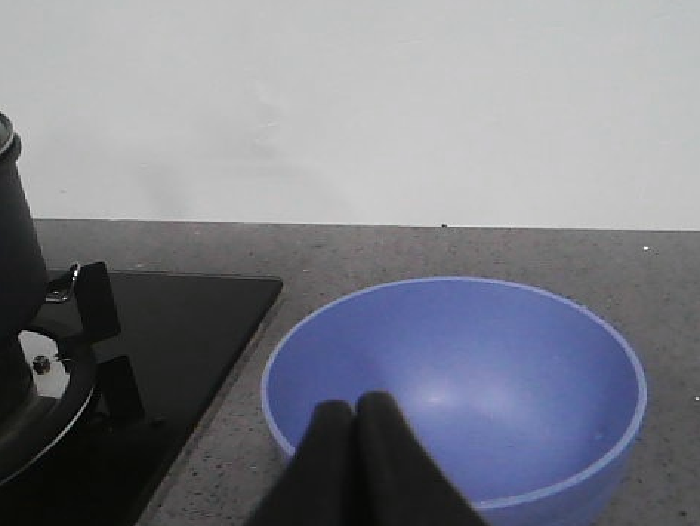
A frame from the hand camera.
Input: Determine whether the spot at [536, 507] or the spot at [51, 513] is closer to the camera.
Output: The spot at [536, 507].
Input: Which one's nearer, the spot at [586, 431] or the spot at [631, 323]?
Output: The spot at [586, 431].
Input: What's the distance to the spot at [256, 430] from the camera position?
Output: Approximately 38.1 cm.
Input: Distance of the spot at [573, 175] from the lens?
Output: Approximately 54.1 cm.
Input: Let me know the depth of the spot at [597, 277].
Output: Approximately 48.7 cm.
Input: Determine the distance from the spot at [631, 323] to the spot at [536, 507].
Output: Approximately 23.9 cm.
